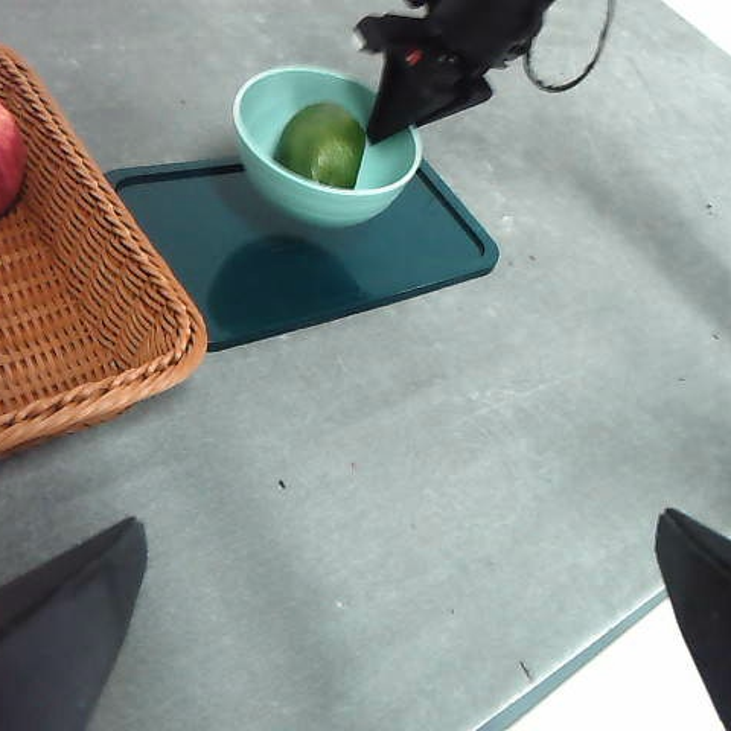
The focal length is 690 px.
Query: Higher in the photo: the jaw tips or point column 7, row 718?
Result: The jaw tips are higher in the photo.
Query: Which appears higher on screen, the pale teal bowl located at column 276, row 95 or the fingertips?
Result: The pale teal bowl located at column 276, row 95 is higher in the 2D image.
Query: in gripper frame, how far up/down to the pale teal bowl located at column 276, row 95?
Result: Move the gripper 3.1 inches up.
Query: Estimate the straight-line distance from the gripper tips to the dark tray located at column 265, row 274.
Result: It measures 14.4 inches.
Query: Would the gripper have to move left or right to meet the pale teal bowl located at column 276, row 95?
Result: The answer is left.
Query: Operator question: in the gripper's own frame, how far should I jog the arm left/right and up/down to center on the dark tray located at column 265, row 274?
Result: Shift 3.7 inches left and 1.3 inches down.
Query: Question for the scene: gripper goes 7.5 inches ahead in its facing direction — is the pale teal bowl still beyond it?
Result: yes
